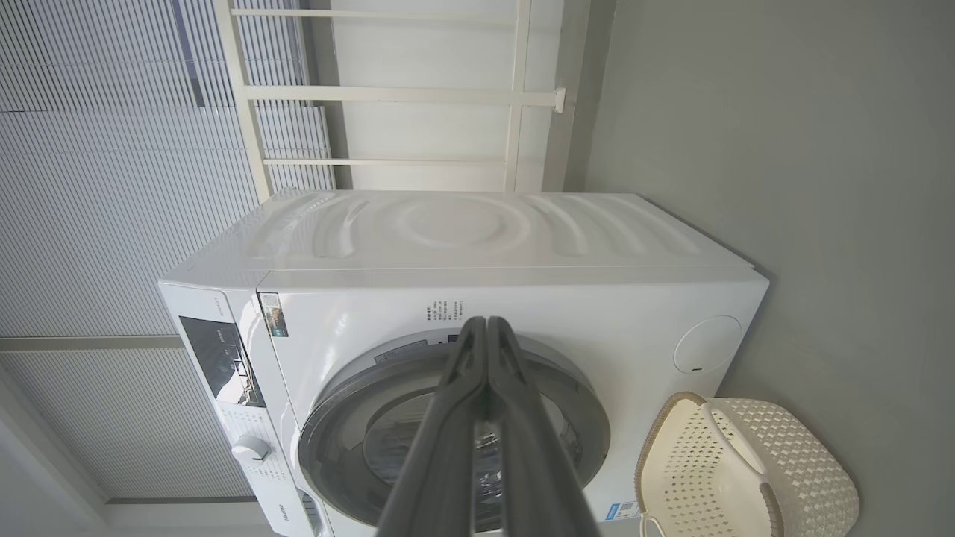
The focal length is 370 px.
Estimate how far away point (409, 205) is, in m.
0.658
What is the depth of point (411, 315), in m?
0.440
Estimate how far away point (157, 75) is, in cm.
104.6
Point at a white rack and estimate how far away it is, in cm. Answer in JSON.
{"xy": [418, 98], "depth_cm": 103.2}
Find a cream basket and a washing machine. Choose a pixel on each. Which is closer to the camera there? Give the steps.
Cream basket: pixel (813, 463), depth: about 36.8 cm
Washing machine: pixel (522, 298), depth: about 43.6 cm
Comparison: 36.8 < 43.6
Answer: cream basket
